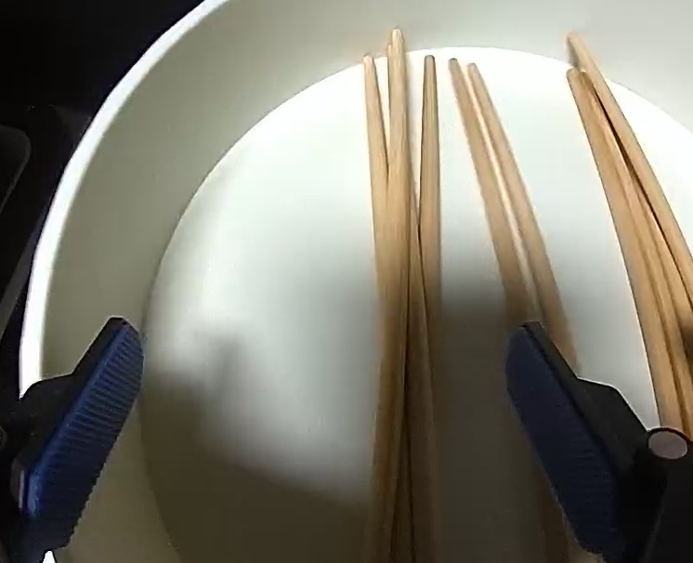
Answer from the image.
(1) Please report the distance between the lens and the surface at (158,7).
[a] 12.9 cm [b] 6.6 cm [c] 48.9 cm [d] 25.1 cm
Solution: d
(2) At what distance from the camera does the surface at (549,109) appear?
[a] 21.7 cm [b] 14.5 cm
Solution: a
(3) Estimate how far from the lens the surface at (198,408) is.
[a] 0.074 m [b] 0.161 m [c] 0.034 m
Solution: b
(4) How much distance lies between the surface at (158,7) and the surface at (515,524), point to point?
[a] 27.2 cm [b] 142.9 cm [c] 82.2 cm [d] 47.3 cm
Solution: a
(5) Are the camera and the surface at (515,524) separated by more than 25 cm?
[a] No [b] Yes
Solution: a
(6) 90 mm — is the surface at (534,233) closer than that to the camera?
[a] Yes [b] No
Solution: b
